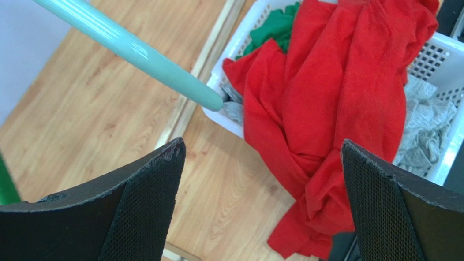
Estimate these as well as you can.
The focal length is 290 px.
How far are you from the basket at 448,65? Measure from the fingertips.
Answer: 39.7 centimetres.
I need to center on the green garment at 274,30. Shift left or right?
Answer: Right.
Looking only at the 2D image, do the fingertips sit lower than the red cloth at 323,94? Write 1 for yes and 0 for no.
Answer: 1.
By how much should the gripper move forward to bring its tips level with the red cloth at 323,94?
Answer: 17.0 centimetres.
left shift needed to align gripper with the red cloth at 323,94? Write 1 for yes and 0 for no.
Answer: 0
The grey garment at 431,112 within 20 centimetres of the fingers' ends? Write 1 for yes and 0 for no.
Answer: 0
